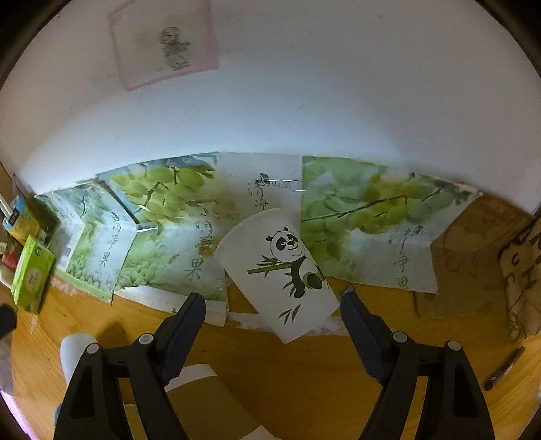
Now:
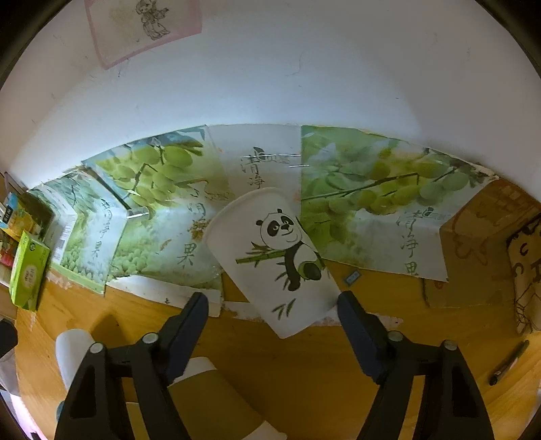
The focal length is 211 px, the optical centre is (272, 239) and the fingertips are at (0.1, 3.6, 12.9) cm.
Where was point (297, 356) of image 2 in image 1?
[296, 363]
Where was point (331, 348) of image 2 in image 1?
[327, 356]
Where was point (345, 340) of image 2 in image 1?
[347, 343]
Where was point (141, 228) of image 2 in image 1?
[150, 242]
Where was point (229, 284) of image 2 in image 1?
[235, 296]
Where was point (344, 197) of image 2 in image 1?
[339, 218]
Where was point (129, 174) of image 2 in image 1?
[142, 190]
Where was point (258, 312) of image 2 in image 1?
[263, 320]
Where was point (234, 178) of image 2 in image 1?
[240, 200]
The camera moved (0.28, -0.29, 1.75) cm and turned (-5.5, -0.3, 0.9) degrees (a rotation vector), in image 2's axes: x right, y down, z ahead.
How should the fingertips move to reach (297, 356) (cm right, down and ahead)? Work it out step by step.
In image 1: (296, 363)
Lens distortion: too large to triangulate
Estimated depth ~ 14.5 cm
Right of the camera ~ 2.0 cm
Down from the camera ~ 9.2 cm
Offset = (right, down, depth) - fingertips = (2.0, 9.2, 14.5) - (0.1, 3.6, 12.9) = (1.9, 5.6, 1.6) cm
Would closing now pinch that exact spot? no
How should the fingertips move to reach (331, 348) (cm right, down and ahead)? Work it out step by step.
In image 1: (327, 356)
Lens distortion: too large to triangulate
Estimated depth ~ 14.5 cm
Right of the camera ~ 4.7 cm
Down from the camera ~ 8.6 cm
Offset = (right, down, depth) - fingertips = (4.7, 8.6, 14.5) - (0.1, 3.6, 12.9) = (4.6, 5.0, 1.6) cm
Would closing now pinch that exact spot? no
